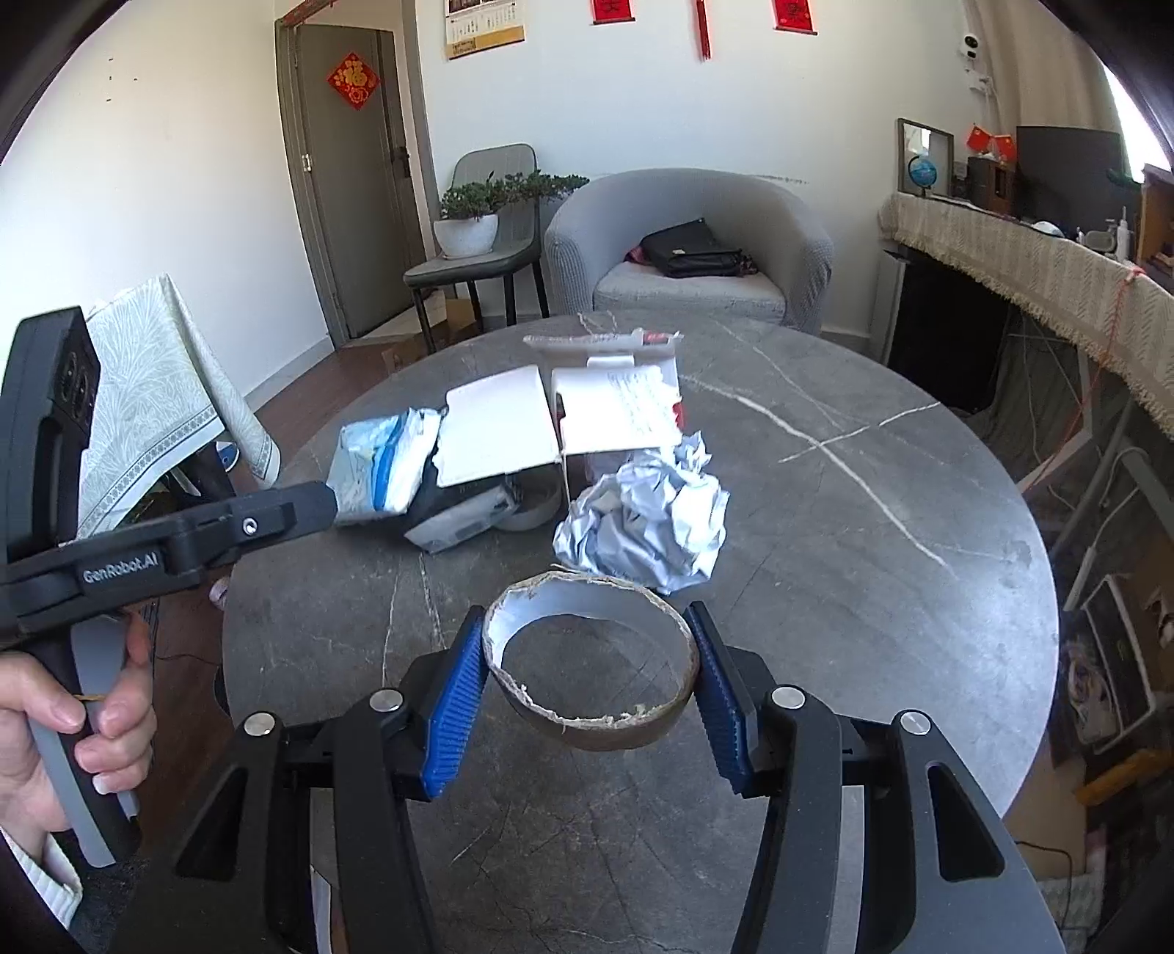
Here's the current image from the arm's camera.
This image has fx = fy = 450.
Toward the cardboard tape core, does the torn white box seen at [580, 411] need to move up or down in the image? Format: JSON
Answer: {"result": "down"}
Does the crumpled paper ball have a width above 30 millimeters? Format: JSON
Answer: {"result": true}
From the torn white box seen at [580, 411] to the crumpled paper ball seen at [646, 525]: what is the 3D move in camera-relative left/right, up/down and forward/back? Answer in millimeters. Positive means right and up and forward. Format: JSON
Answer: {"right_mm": 21, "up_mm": -45, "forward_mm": -53}
